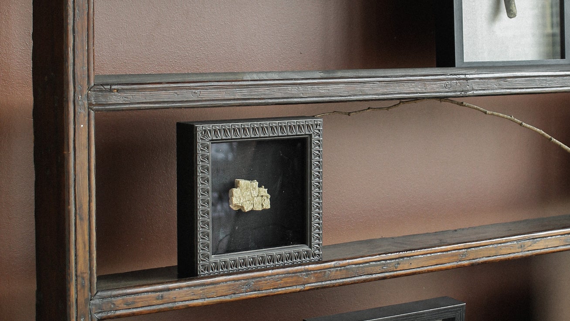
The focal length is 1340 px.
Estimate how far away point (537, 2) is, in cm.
183.4
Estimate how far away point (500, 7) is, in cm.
180.3
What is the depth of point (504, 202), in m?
1.973
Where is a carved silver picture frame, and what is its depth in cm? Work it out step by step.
Position in the image: (263, 214)
Edge pixels: (206, 275), (288, 117)
Size in the image = sqrt((288 - 206)**2 + (275 - 117)**2) = 178 px
Physical size ~ 21.0 cm
Depth = focal length * physical size / size in the image = 1340 * 21.0 / 178 = 158.1 cm
